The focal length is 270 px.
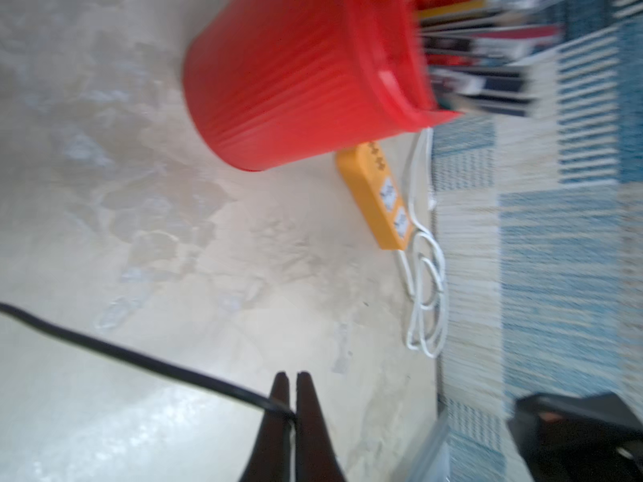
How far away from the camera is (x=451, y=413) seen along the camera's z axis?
63.8cm

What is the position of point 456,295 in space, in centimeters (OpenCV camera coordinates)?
(28.4, 10.9, 61.3)

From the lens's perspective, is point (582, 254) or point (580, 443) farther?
point (582, 254)

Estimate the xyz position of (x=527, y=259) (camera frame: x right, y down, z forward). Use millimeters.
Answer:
(369, 31, 530)

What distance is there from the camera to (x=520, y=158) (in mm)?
525

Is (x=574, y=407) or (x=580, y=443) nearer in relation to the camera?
(x=574, y=407)

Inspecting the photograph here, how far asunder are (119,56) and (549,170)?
2.024ft

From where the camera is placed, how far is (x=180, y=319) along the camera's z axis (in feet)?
0.583

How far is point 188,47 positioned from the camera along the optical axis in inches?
7.07

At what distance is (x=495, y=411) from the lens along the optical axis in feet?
1.919

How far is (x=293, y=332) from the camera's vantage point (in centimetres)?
26.2

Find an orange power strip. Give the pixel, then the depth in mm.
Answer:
[377,196], 332 mm

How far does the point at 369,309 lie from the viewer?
0.371m

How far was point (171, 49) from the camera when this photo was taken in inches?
6.74

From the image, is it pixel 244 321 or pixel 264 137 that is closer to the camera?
pixel 264 137

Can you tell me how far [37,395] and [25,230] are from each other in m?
0.078

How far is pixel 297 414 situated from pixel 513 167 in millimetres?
605
